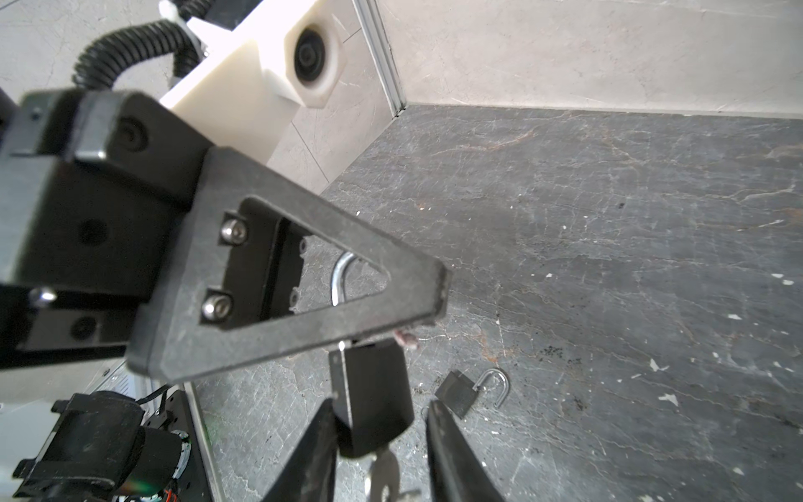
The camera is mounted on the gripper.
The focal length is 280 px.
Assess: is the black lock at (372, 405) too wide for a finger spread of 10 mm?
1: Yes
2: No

1: Yes

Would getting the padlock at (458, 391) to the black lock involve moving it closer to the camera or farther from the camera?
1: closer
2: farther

1: closer

